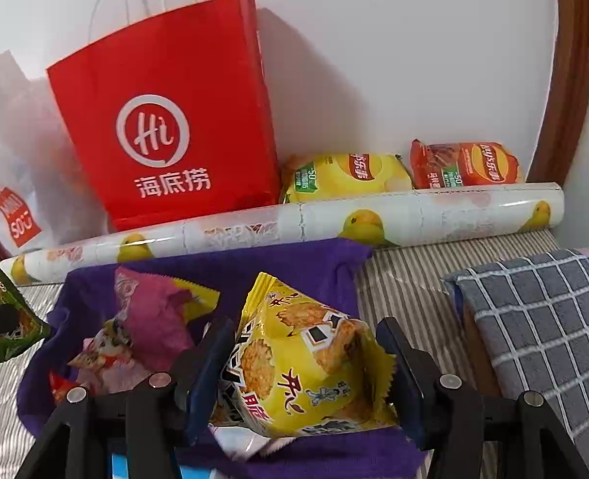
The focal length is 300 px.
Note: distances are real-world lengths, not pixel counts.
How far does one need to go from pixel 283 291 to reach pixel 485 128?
0.448 m

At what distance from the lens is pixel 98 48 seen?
7.76 inches

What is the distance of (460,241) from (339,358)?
0.310 metres

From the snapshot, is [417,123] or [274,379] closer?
[274,379]

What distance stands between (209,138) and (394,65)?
254mm

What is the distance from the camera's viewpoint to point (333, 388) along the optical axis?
70 millimetres

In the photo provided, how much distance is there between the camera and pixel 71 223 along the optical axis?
32.2 centimetres

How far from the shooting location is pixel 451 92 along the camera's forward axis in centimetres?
34.5

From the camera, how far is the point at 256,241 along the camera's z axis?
292mm

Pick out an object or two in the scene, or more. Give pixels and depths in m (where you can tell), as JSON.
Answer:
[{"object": "yellow snack packet", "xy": [305, 367], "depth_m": 0.072}, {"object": "grey checked cushion", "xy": [571, 353]}]

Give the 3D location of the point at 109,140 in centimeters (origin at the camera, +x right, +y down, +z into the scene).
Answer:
(-20.1, -10.8, 26.7)

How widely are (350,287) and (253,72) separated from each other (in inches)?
8.33

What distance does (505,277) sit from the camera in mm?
229

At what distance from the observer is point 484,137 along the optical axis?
0.388m

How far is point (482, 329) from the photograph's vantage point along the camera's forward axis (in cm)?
19.7

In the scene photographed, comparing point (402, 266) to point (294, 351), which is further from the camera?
point (402, 266)

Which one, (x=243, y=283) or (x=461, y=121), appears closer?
(x=243, y=283)

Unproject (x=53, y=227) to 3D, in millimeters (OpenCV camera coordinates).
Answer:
(-326, -18, 306)
